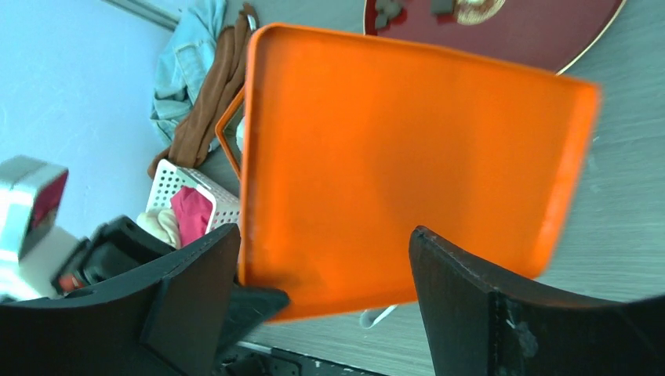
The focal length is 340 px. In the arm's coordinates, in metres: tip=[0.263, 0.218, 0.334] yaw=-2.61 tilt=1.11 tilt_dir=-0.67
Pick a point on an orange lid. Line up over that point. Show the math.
Orange lid: at (407, 135)
Spot straight below the gripper: (482, 231)
Gap right in the image ≈ 0.002 m
Gap up in the image ≈ 0.066 m
Image right, in the arm's axes = (cos(yaw), sin(yaw)) = (cos(-2.61), sin(-2.61)) = (-0.862, -0.507)
Image up, in the arm's axes = (-sin(yaw), cos(yaw)) = (0.507, -0.862)
Move = gap right × image right + gap up × image up = 0.002 × (-0.862, -0.507) + 0.066 × (0.507, -0.862) = (0.032, -0.058) m
New position = tip + move = (0.263, 0.218) + (0.032, -0.058) = (0.295, 0.160) m
Length of the move = √(0.032² + (-0.058)²) = 0.066 m
Lined up before moving (within 0.02 m)? 0.066 ≥ 0.02, so no
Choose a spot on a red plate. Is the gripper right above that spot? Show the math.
Red plate: at (539, 33)
Spot straight below the gripper: (482, 231)
Gap right in the image ≈ 0.074 m
Gap up in the image ≈ 0.222 m
Image right, in the arm's axes = (cos(yaw), sin(yaw)) = (cos(-2.61), sin(-2.61)) = (-0.862, -0.507)
Image up, in the arm's axes = (-sin(yaw), cos(yaw)) = (0.507, -0.862)
Move = gap right × image right + gap up × image up = 0.074 × (-0.862, -0.507) + 0.222 × (0.507, -0.862) = (0.049, -0.229) m
New position = tip + move = (0.263, 0.218) + (0.049, -0.229) = (0.312, -0.011) m
Length of the move = √(0.049² + (-0.229)²) = 0.234 m
Lined up (within 0.02 m)? 0.234 ≥ 0.02, so no
